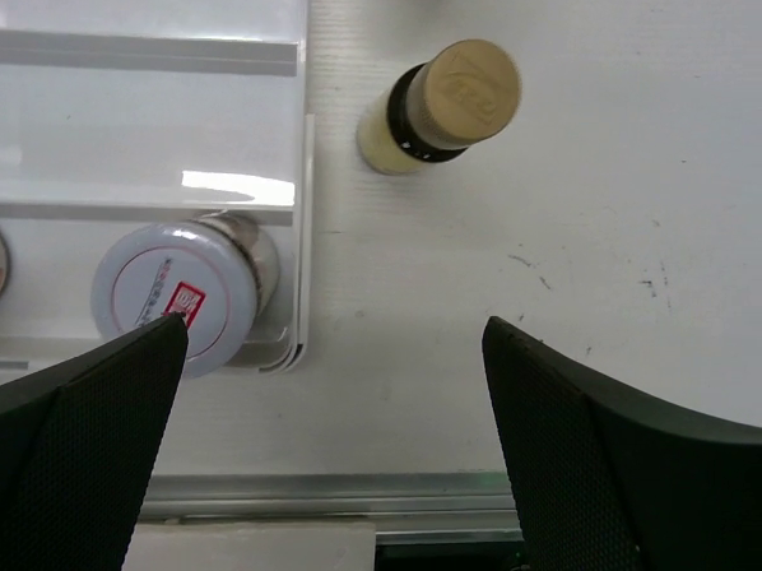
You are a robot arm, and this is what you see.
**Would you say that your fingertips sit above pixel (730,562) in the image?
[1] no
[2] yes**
[2] yes

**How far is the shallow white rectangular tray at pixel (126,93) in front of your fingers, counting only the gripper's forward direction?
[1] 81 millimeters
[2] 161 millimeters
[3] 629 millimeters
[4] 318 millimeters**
[2] 161 millimeters

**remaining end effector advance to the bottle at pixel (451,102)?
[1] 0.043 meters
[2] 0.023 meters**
[1] 0.043 meters

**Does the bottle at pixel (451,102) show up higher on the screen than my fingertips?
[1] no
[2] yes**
[2] yes

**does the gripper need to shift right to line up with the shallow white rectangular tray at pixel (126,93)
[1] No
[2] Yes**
[1] No

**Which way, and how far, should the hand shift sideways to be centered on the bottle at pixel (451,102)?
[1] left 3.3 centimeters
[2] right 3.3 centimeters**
[2] right 3.3 centimeters

